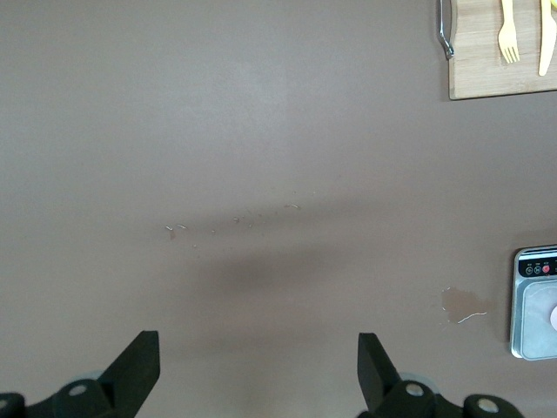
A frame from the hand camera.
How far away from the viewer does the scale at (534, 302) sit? Roughly 56.2 centimeters
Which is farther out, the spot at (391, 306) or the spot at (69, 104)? The spot at (391, 306)
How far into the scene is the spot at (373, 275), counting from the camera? Roughly 57.3 centimeters
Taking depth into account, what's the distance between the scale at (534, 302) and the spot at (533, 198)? Roughly 17.6 centimeters
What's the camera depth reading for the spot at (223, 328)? Roughly 57.6 centimeters
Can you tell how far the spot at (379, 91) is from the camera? Roughly 51.5 centimeters
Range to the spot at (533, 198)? Roughly 56.2 centimeters
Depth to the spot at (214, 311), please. Roughly 56.9 centimeters
